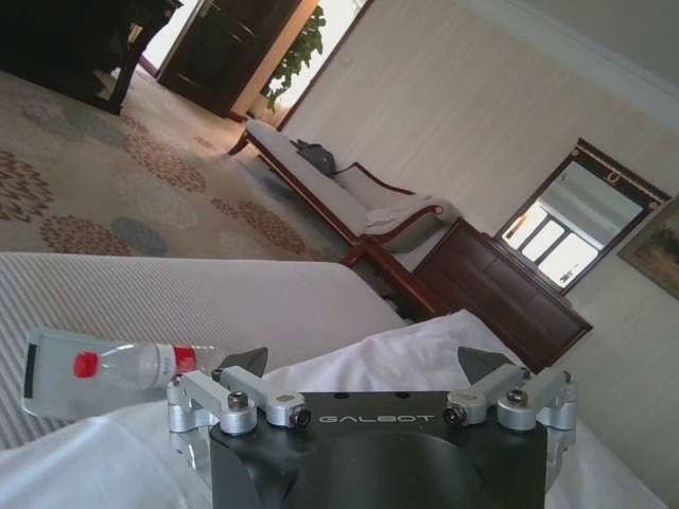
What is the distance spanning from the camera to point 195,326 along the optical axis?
78.0 centimetres

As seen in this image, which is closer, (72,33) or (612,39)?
(72,33)

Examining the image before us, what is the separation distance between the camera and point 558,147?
3.282 meters

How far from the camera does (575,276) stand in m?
3.172

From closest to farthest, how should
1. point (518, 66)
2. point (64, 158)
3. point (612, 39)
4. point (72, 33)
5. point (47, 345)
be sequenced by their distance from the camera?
1. point (47, 345)
2. point (64, 158)
3. point (72, 33)
4. point (612, 39)
5. point (518, 66)

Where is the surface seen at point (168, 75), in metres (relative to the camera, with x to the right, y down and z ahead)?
(-1.673, -1.771, 3.996)

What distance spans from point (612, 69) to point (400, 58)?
170.3 centimetres

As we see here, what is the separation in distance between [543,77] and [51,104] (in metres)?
3.406

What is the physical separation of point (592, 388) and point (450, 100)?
8.498ft

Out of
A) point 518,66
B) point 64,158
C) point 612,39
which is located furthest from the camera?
point 518,66

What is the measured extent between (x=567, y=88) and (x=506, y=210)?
1044 mm

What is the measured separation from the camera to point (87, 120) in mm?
2290

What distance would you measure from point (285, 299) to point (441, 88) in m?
3.183

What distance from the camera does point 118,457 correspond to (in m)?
0.301

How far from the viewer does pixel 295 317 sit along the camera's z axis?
1075mm

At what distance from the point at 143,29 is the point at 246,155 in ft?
5.445

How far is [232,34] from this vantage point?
4188mm

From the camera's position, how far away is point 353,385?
621 millimetres

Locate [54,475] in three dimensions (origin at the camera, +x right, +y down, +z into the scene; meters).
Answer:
(-0.185, 0.139, 0.268)

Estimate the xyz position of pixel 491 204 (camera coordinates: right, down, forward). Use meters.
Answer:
(1.239, -0.464, 3.472)

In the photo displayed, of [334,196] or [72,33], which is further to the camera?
[334,196]

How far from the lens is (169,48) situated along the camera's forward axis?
3.907 metres

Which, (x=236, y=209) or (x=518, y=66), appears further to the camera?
(x=518, y=66)
